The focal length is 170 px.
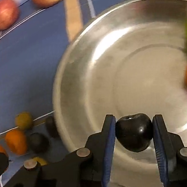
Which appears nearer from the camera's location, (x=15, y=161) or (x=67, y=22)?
(x=15, y=161)

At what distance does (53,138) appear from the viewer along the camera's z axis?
0.219 m

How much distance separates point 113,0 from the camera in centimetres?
26.2

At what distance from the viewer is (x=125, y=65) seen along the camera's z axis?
213mm

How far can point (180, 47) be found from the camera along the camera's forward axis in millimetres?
190

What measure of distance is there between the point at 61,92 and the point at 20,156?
12.6 cm

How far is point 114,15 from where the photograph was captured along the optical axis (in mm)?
213

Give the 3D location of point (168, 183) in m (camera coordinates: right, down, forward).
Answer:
(0.031, 0.042, 0.065)

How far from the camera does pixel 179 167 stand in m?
0.070

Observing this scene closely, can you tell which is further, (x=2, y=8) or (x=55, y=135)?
(x=2, y=8)

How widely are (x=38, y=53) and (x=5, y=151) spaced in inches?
6.49

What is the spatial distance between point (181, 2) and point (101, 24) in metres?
0.110

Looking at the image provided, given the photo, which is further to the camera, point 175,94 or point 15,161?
point 15,161

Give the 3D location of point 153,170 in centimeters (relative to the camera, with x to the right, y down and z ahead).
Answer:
(5.6, 8.0, 15.6)

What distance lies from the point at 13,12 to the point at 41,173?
1.224ft

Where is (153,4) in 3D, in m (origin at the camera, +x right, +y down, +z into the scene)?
(0.076, -0.119, 0.198)

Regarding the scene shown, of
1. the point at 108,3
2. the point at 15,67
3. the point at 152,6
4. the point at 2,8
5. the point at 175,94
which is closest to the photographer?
the point at 175,94

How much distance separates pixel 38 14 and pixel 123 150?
30.3 centimetres

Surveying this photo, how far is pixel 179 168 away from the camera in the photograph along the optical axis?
70mm

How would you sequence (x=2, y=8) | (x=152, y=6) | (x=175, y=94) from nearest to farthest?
(x=175, y=94) < (x=152, y=6) < (x=2, y=8)

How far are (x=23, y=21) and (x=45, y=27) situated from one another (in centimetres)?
9.3

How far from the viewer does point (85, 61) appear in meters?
0.222

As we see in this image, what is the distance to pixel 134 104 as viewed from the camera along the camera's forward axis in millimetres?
193
